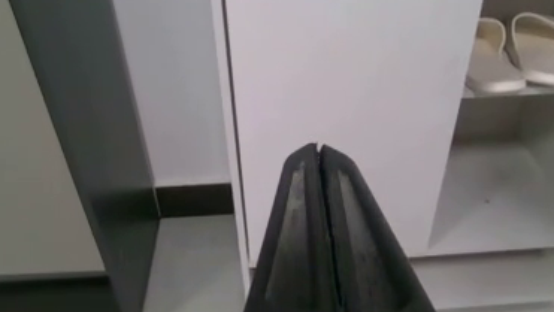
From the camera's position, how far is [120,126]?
30.93 inches

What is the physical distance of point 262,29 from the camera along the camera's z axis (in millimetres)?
515

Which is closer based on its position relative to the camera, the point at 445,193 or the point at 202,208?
the point at 445,193

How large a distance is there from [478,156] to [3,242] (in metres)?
0.782

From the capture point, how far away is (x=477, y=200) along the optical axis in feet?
2.617

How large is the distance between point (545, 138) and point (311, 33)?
530 mm

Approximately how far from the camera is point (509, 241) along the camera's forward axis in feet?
2.410

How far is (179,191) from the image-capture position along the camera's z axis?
3.277ft

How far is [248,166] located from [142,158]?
0.360 meters

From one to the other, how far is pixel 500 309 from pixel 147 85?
73.5cm

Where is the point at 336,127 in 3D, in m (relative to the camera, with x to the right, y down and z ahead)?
(0.071, -0.034, 0.591)

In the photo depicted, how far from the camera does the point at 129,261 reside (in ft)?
2.555

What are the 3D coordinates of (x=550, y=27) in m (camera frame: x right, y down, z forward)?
(0.422, -0.199, 0.755)

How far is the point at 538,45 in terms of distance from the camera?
74.2cm

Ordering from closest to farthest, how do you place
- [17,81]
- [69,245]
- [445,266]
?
[17,81] < [69,245] < [445,266]

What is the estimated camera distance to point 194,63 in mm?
849

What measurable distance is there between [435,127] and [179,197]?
0.583 m

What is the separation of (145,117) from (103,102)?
7.60 inches

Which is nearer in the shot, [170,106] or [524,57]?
[524,57]

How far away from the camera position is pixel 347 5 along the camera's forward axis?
50.7 cm

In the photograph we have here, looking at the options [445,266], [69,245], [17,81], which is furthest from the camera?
[445,266]

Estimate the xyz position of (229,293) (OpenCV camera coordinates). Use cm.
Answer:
(-8.7, 24.7, 86.3)

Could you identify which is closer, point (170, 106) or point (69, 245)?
point (69, 245)
